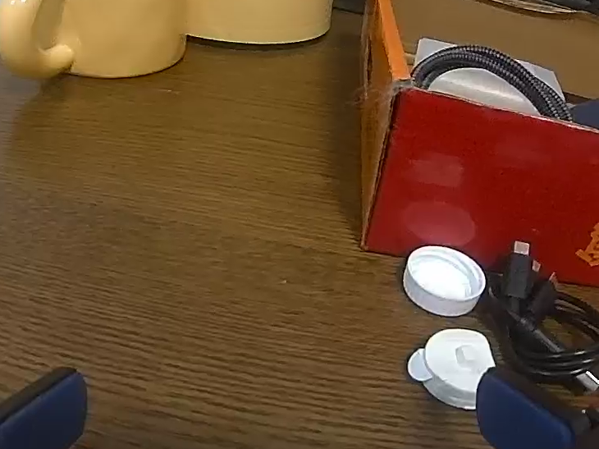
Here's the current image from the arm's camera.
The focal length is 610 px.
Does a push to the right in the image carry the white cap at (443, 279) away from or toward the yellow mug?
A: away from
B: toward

A

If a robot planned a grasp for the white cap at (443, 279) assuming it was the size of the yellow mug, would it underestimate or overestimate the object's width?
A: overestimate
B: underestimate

A

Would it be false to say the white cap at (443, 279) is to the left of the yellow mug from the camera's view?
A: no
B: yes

B

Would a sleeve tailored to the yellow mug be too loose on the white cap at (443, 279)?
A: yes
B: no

A

